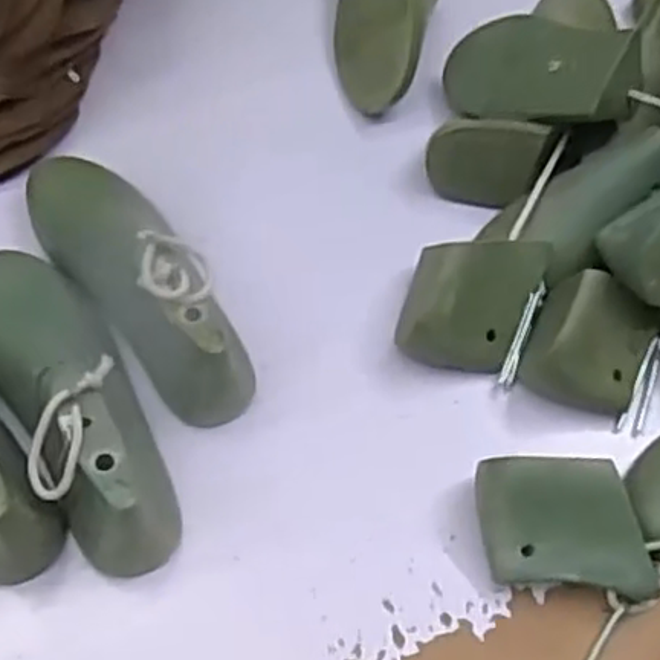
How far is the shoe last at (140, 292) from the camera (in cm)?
63.3
